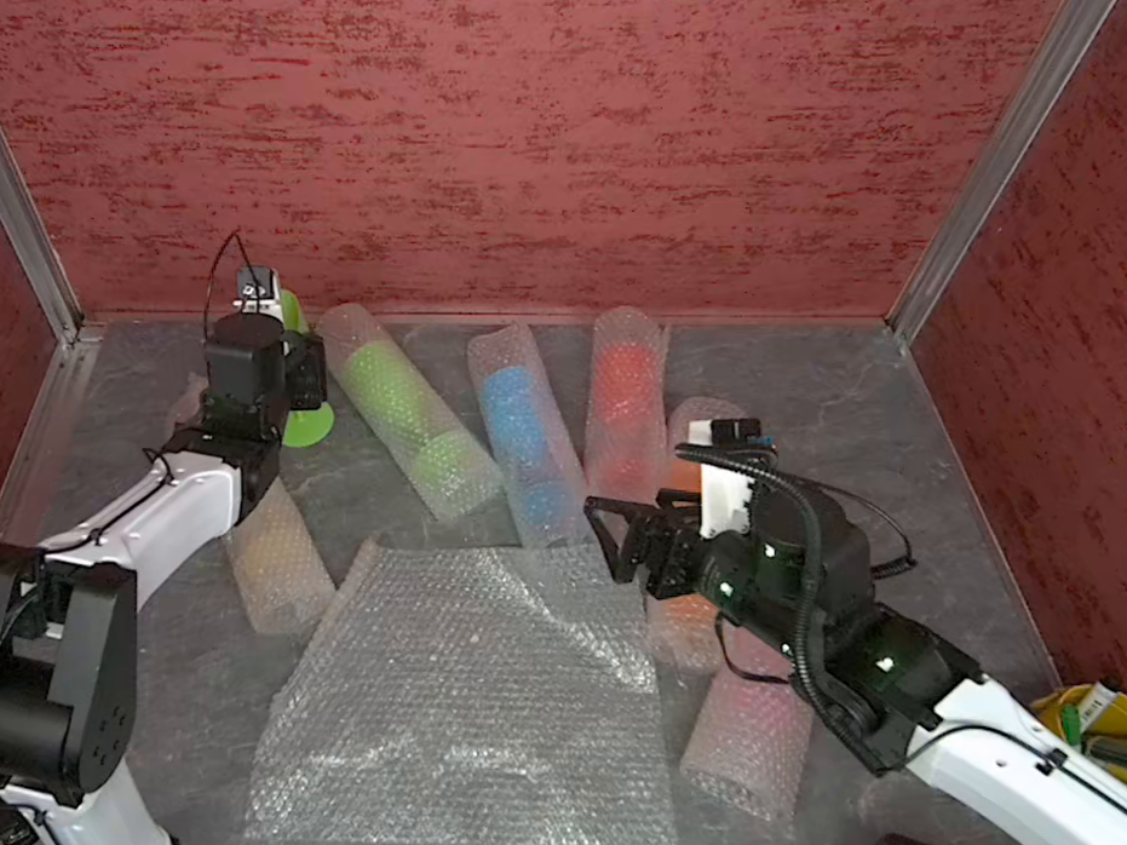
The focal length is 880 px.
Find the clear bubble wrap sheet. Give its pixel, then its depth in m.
(433, 674), 0.906 m
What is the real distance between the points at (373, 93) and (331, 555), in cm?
52.2
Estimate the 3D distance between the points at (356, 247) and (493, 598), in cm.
49.8
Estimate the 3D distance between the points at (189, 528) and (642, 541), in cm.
33.6
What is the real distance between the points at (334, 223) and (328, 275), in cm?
9.3
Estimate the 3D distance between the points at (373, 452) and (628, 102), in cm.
50.7
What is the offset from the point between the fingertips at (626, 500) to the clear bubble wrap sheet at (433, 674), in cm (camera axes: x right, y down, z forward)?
-17.1, 19.5, 13.7
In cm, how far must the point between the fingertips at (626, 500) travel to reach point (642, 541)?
9.9
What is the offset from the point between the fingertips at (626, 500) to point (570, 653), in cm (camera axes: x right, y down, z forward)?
-2.7, 17.9, 15.8
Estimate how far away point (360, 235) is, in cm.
114.4
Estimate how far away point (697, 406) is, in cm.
103.2
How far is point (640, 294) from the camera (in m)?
1.23
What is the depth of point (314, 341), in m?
0.86
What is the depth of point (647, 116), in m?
1.01
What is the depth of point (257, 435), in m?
0.73
